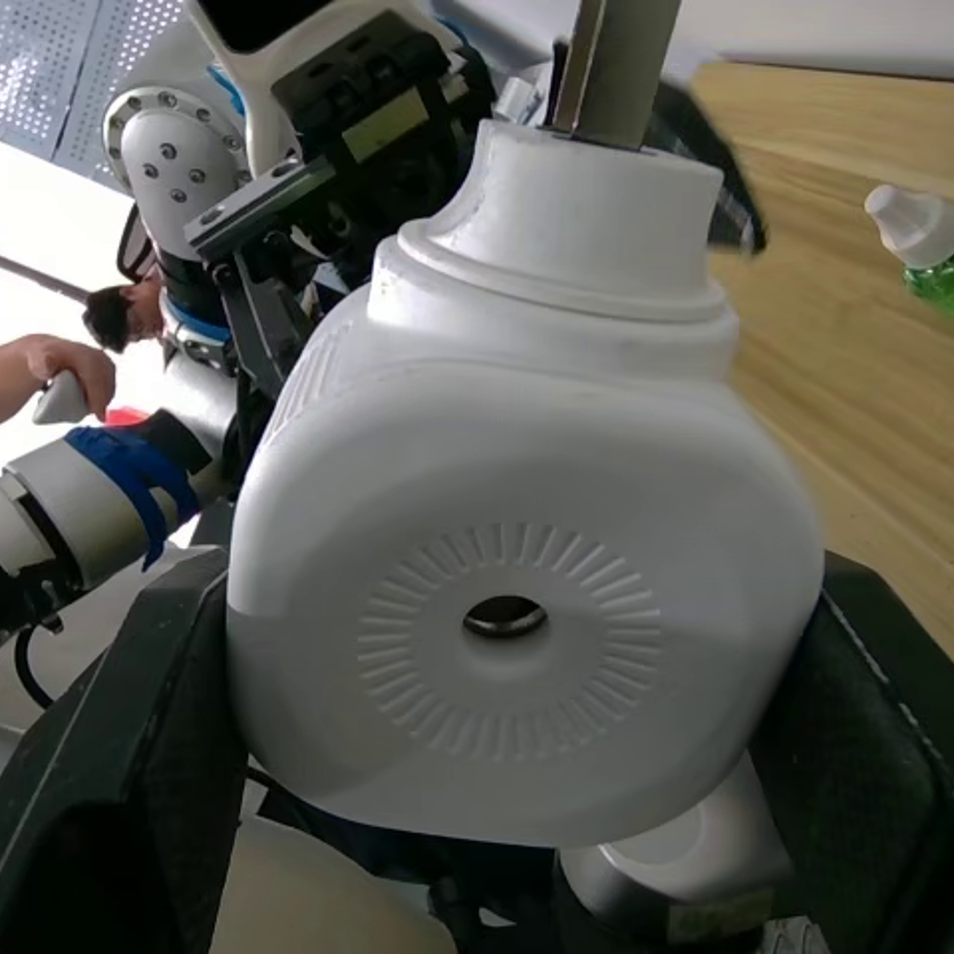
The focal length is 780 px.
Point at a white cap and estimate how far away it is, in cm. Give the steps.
Location: (923, 227)
Edges: (881, 186), (950, 255)
Apparent span = √((950 − 881)² + (255 − 186)²) = 98 px
Real span ≈ 4.4 cm
Distance from the camera = focal length × real span / apparent span = 780 × 4.4 / 98 = 35.0 cm
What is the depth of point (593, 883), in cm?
33.8
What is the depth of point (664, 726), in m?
0.082
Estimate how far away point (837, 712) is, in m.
0.071
